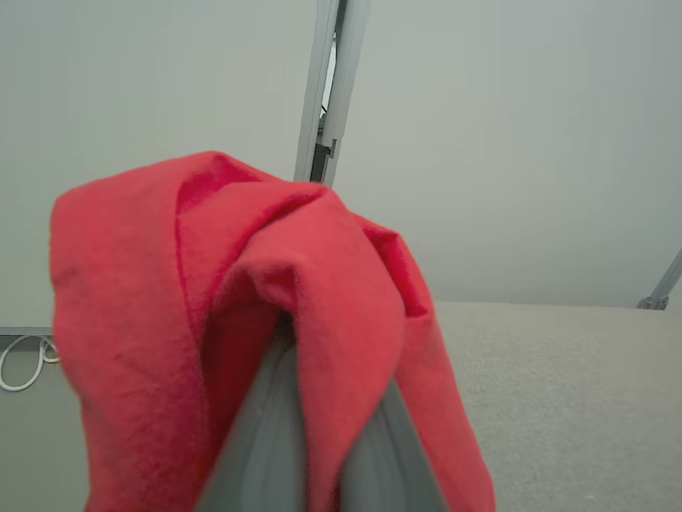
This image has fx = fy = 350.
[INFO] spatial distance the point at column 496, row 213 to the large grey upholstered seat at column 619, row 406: 0.51 metres
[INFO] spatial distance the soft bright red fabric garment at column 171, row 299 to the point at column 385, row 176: 0.63 metres
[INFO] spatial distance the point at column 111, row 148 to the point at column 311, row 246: 0.60 metres
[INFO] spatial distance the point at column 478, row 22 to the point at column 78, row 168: 0.69 metres
